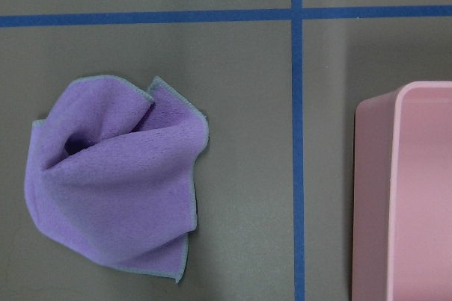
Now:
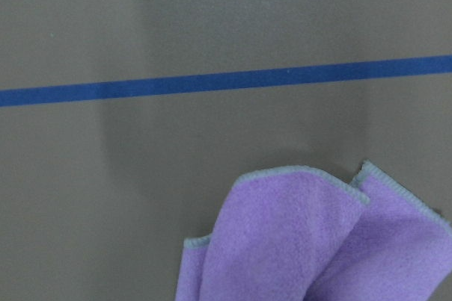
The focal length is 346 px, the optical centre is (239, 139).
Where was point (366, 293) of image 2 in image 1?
[127, 142]
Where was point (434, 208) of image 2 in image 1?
[200, 109]
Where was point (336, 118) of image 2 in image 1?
[137, 47]
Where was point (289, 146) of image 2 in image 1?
[108, 64]
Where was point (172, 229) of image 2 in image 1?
[29, 118]
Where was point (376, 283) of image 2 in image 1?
[137, 139]
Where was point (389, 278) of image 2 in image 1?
[148, 138]
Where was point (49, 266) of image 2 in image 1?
out of view
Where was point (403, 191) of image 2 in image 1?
[180, 97]
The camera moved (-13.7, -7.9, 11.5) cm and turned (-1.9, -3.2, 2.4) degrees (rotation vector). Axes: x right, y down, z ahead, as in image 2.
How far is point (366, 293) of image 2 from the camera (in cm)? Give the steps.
Match in image 1: (127, 142)
Lens distortion: small
Corrected for the turn = (127, 142) rotated by (1.9, 3.2, -2.4) degrees = (148, 135)
Shift in x = 148 - 366 = -218 px
Pixels from centre = 148 - 239 = -91 px
Depth = (focal length * move right - pixels from centre * move ahead) / shift = (346 * (-13.7) - (-91) * 11.5) / (-218) = (-4740.2 - (-1046.5)) / (-218) = -3693.7 / (-218) = 16.9 cm
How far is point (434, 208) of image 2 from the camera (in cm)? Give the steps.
Match in image 1: (200, 109)
Lens distortion: small
Corrected for the turn = (200, 109) rotated by (1.9, 3.2, -2.4) degrees = (218, 99)
Shift in x = 218 - 434 = -216 px
Pixels from centre = 218 - 239 = -21 px
Depth = (focal length * move right - pixels from centre * move ahead) / shift = (346 * (-13.7) - (-21) * 11.5) / (-216) = (-4740.2 - (-241.5)) / (-216) = -4498.7 / (-216) = 20.8 cm
